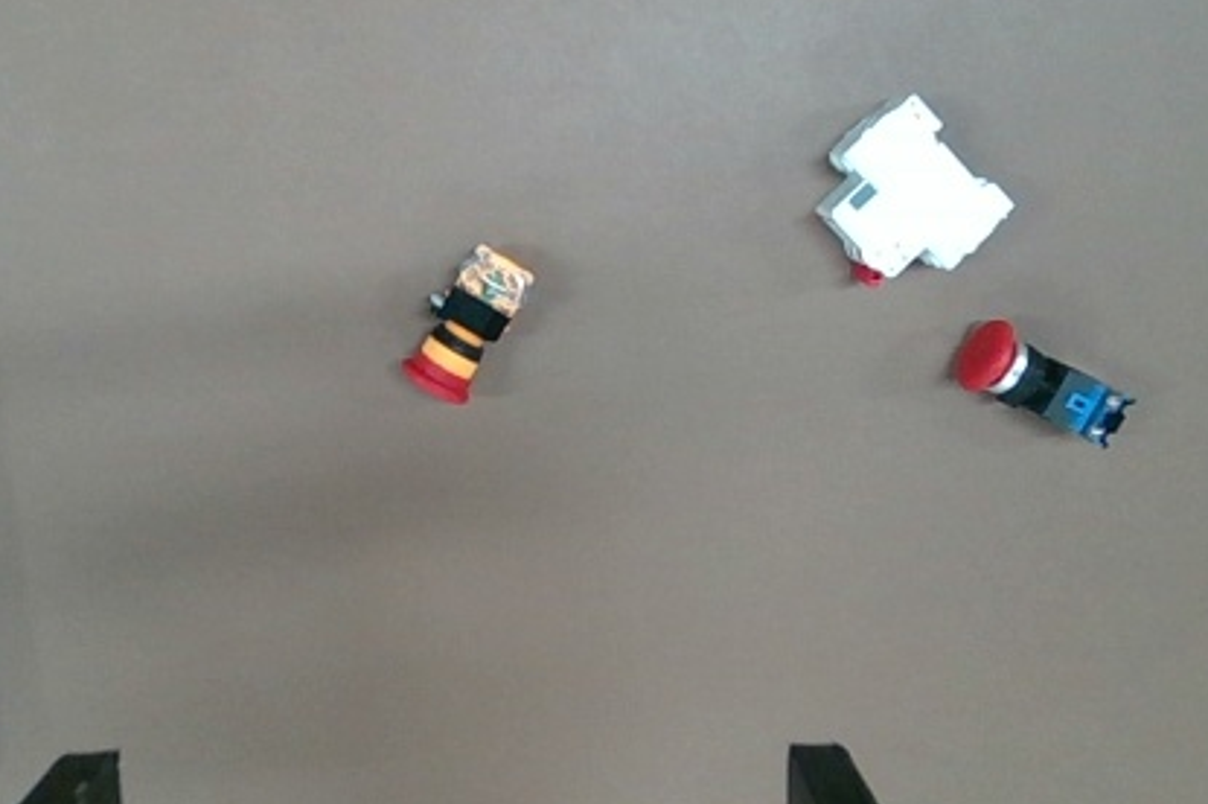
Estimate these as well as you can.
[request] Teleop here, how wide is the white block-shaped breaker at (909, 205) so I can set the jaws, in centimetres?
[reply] 8.1 cm
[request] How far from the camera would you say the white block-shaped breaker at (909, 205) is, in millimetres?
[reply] 533 mm
